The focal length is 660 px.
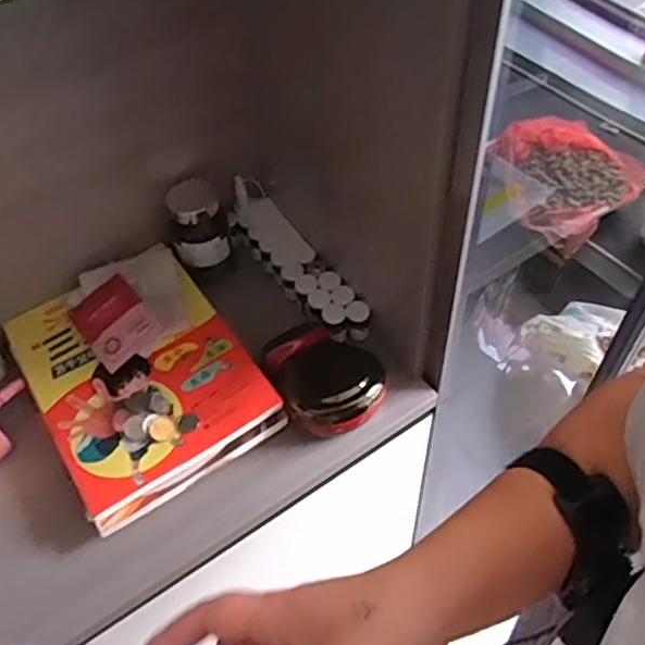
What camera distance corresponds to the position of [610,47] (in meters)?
2.108

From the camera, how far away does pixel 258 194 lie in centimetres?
67.1

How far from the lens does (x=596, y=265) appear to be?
1498 mm

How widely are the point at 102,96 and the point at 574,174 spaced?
130.8 centimetres

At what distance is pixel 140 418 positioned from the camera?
537 mm

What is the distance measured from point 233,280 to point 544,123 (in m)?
1.172

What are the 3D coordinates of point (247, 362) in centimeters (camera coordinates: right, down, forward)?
(-6.5, 3.5, 57.0)

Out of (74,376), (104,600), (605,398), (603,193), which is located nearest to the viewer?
(605,398)

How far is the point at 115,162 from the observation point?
0.601 metres

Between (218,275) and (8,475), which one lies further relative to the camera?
(218,275)

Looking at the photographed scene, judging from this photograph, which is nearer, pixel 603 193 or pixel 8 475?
pixel 8 475

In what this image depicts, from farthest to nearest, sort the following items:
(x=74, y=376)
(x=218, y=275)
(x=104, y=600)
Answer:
(x=218, y=275), (x=74, y=376), (x=104, y=600)

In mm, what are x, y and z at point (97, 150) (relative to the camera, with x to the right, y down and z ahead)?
(-200, -153, 591)

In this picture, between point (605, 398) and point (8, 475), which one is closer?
point (605, 398)

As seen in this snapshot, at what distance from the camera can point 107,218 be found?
0.625m

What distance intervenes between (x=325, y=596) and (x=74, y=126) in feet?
1.486

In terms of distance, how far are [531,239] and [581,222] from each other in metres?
0.123

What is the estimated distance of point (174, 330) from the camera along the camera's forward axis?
1.921 ft

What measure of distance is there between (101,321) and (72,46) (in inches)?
8.99

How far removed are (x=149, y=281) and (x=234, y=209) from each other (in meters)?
0.123

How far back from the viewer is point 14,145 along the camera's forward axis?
57.1 cm

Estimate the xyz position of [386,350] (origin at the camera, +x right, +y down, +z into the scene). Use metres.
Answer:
(0.060, 0.027, 0.616)

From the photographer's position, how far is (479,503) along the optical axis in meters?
0.348
